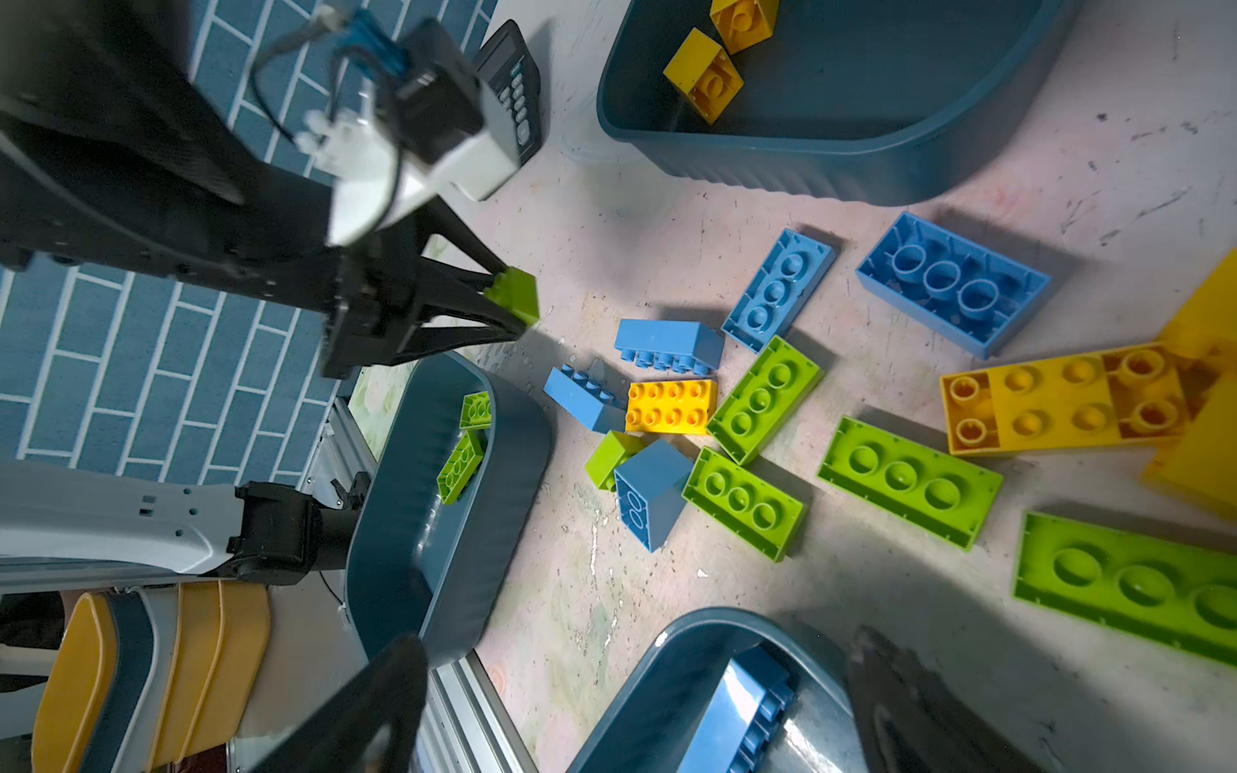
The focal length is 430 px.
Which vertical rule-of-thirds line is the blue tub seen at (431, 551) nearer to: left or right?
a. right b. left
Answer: b
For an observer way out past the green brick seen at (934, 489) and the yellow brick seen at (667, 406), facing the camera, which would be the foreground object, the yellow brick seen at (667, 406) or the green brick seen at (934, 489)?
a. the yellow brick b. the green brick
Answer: a
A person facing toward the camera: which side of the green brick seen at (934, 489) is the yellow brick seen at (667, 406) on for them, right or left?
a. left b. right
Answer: b
